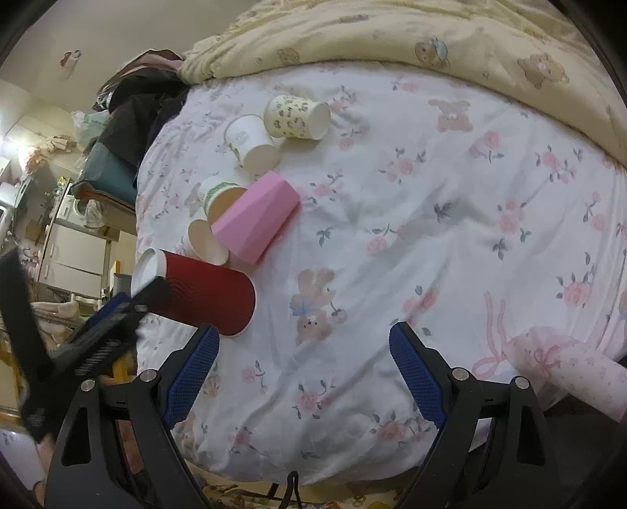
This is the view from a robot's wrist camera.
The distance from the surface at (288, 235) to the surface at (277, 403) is 18.3 cm.
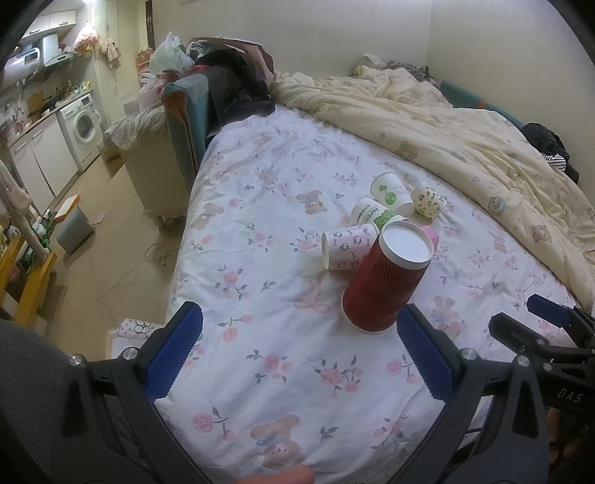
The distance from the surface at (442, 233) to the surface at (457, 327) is 20.7 cm.
